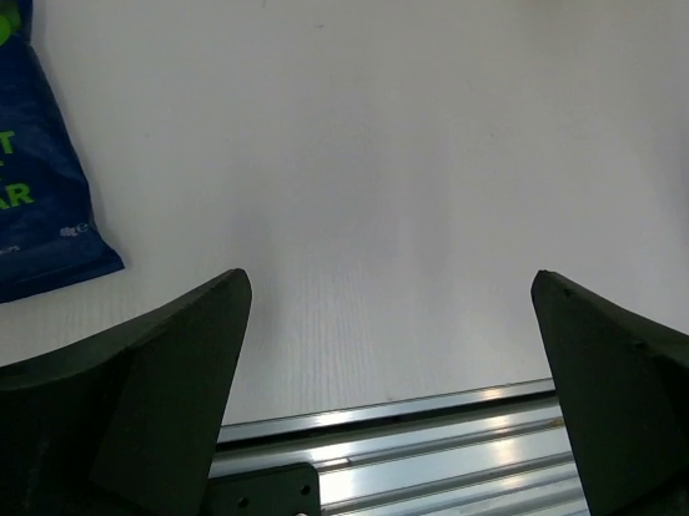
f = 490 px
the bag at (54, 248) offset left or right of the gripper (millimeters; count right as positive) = -202
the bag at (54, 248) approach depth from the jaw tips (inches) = 3.5
